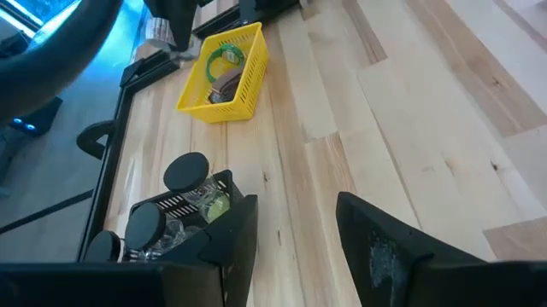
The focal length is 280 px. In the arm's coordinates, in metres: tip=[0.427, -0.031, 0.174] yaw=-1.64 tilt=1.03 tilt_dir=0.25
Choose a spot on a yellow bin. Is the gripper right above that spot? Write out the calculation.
Yellow bin: at (245, 37)
Going straight down, the gripper lands at: (383, 280)
Offset right in the picture ≈ -0.121 m
Offset up in the picture ≈ 0.356 m
Picture right, in the arm's axes = (cos(yaw), sin(yaw)) = (cos(-1.64), sin(-1.64)) = (-0.069, -0.998)
Picture up, in the arm's axes = (-sin(yaw), cos(yaw)) = (0.998, -0.069)
Move = offset right × picture right + offset up × picture up = -0.121 × (-0.069, -0.998) + 0.356 × (0.998, -0.069) = (0.364, 0.096) m
Goal = tip + move = (0.427, -0.031) + (0.364, 0.096) = (0.791, 0.065) m
Length of the move = √(0.364² + 0.096²) = 0.376 m
Lined up (within 0.02 m)? 0.376 ≥ 0.02, so no
